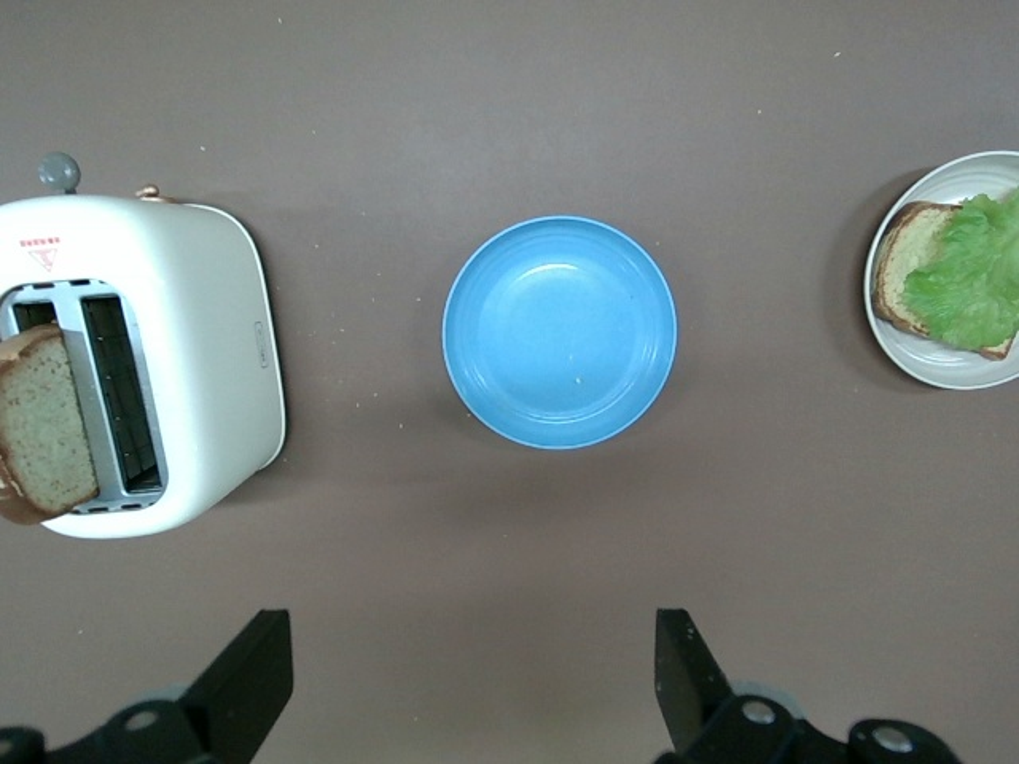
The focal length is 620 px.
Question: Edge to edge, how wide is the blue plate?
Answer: 7.8 in

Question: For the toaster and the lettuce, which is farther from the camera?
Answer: the lettuce

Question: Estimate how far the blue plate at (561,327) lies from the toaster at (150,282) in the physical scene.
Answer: 12.2 in

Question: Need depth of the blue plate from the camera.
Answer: 21.1 in

